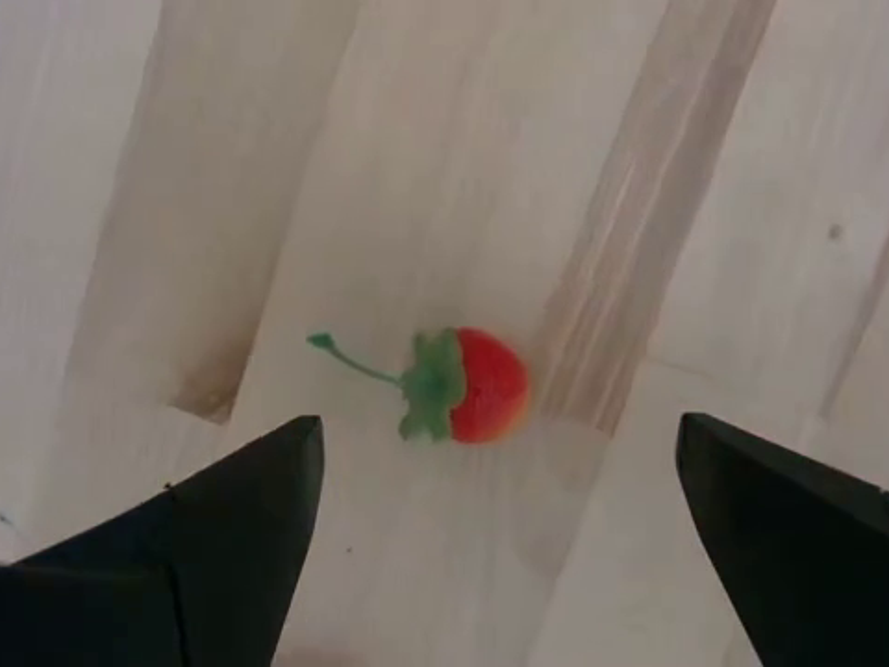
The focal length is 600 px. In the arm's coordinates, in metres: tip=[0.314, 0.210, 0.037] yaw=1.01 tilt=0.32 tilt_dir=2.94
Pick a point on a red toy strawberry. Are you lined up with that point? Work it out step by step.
Red toy strawberry: pixel (465, 380)
Going straight down, the gripper lands at: (502, 410)
Error right in the image: about -0.009 m
Error up in the image: about 0.006 m
Image right, in the arm's axes = (cos(yaw), sin(yaw)) = (cos(1.01), sin(1.01)) = (0.532, 0.847)
Image up, in the arm's axes = (-sin(yaw), cos(yaw)) = (-0.847, 0.532)
Move = error right * image right + error up * image up = -0.009 * (0.532, 0.847) + 0.006 * (-0.847, 0.532) = (-0.010, -0.004) m
Goal = tip + move = (0.314, 0.210) + (-0.010, -0.004) = (0.304, 0.206) m
Distance to move = sqrt((-0.010)^2 + (-0.004)^2) = 0.011 m
Lined up (within 0.02 m)? 0.011 < 0.02, so yes
